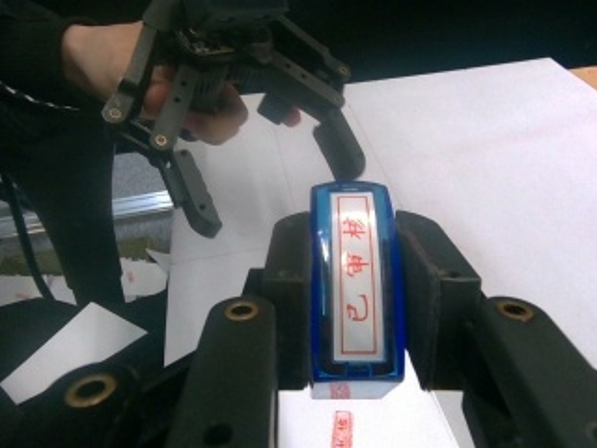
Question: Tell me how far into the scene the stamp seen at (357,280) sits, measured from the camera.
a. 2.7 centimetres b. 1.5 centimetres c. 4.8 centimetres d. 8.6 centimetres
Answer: d

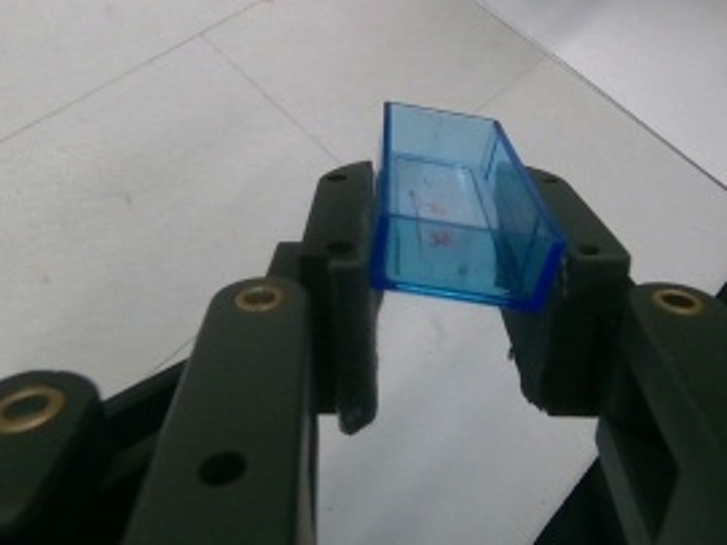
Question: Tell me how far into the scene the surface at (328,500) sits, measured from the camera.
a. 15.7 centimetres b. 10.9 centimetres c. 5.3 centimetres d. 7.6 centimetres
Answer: a

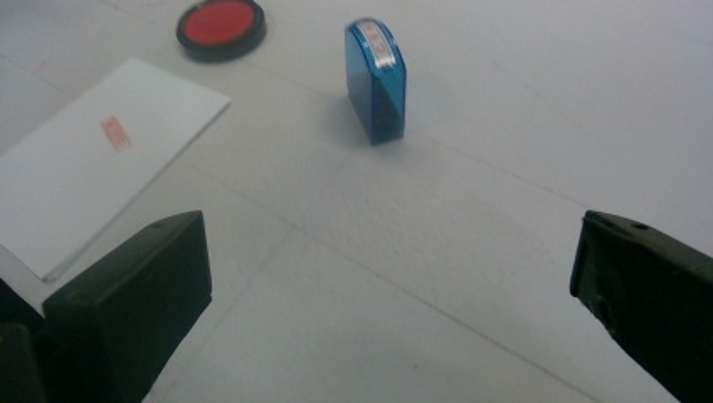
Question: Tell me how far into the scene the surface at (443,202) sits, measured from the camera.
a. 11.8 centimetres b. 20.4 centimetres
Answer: b

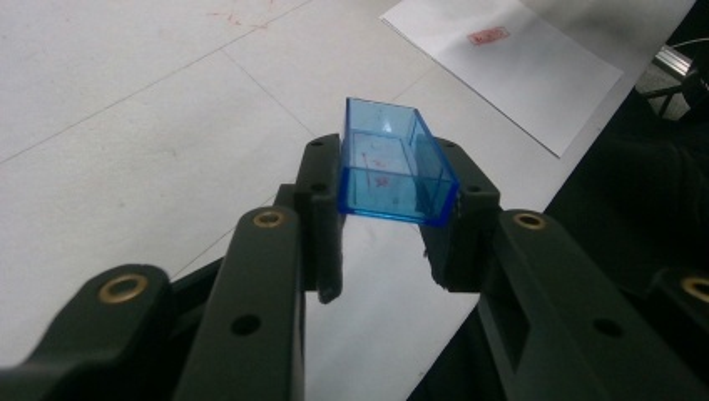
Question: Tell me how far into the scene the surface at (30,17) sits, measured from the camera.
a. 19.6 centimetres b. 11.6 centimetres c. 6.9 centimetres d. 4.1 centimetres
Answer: a

